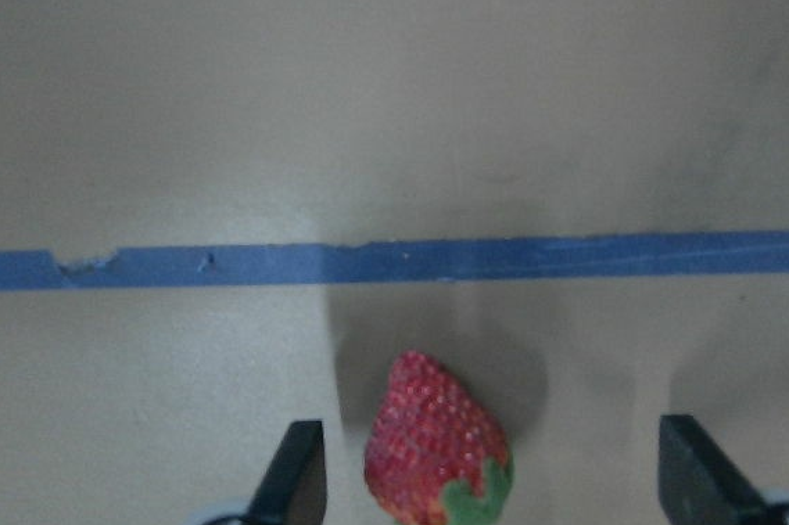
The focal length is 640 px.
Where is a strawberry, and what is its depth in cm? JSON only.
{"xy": [436, 453], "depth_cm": 13.1}
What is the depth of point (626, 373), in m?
0.151
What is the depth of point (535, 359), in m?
0.151
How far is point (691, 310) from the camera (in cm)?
14.7
